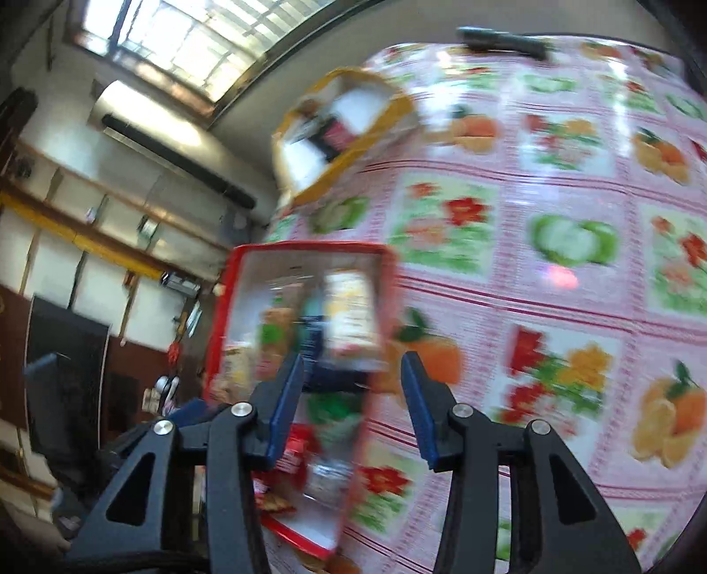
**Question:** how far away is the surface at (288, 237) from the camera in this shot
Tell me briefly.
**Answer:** Relative to the camera, the surface at (288, 237) sits at a depth of 13.2 inches.

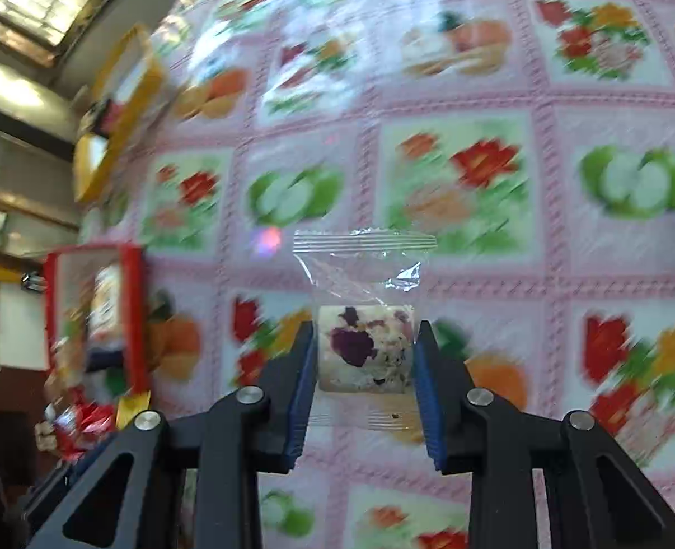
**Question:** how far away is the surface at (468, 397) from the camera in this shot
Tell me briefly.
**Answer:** Relative to the camera, the surface at (468, 397) sits at a depth of 3.0 inches.

